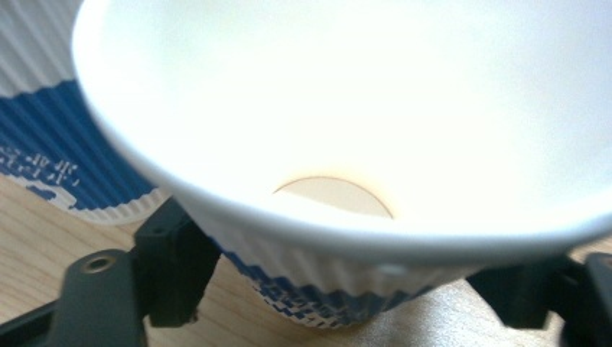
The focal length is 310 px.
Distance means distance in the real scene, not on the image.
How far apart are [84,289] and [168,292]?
0.056 ft

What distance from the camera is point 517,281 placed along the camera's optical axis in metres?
0.071

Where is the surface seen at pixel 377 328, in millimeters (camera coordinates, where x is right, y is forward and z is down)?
(24, 104, 52)

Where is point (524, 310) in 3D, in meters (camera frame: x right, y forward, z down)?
(0.050, 0.071, 0.031)

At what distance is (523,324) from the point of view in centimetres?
7.2

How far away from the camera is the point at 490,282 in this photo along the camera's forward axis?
7.8cm

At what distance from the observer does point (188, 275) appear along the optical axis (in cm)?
7.2

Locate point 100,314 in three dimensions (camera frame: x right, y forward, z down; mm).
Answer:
(-33, 51, 23)

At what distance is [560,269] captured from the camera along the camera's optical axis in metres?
0.069

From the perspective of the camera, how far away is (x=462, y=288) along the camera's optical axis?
107 mm

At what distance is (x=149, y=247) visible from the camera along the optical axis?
2.61 inches

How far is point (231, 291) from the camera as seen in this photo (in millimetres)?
102

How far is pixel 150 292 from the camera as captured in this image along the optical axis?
0.226 ft
